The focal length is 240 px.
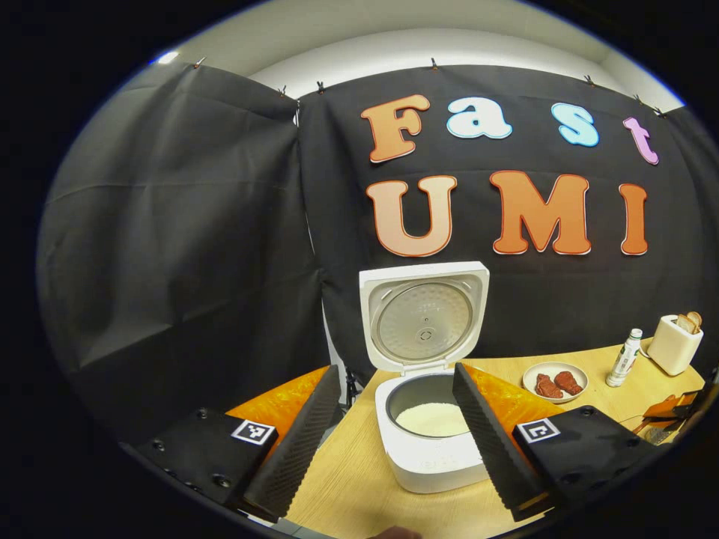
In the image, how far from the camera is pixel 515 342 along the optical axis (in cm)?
68.2

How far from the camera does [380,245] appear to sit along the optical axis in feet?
2.97

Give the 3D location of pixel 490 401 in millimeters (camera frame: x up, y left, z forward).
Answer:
(-72, -59, 84)

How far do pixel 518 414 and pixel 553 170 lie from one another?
2.709 ft

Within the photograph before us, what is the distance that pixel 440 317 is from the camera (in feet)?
1.37

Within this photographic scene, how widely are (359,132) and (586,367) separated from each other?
1270 mm

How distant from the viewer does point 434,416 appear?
394 mm

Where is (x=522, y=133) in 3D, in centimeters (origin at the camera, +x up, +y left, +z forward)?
(52.8, -51.9, 53.6)

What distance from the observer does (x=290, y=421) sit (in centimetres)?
8.0

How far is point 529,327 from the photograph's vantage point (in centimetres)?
65.0

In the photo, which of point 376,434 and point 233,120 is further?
point 233,120

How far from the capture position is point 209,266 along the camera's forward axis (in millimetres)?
563

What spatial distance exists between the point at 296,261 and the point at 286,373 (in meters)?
0.48

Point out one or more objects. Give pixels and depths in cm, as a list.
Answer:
- rice cooker (431,442): 24.7 cm

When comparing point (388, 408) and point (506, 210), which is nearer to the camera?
point (388, 408)

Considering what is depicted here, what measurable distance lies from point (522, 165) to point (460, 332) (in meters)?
0.63

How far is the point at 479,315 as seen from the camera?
412 millimetres

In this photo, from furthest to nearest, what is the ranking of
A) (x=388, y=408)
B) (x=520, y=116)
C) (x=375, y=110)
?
(x=375, y=110) → (x=520, y=116) → (x=388, y=408)
